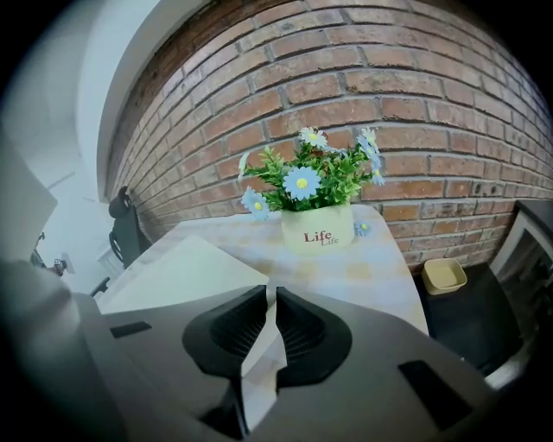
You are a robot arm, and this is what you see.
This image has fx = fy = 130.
larger camera distance the spot at (264,206) or the small flower pot seen at (317,229) ... The small flower pot seen at (317,229).
camera-to-spot at (348,243) distance ... 0.191 m.
Euclidean distance the spot at (264,206) to the small flower pot seen at (317,229) ... 0.082 m.
camera depth of the spot at (229,237) ... 0.332 m.
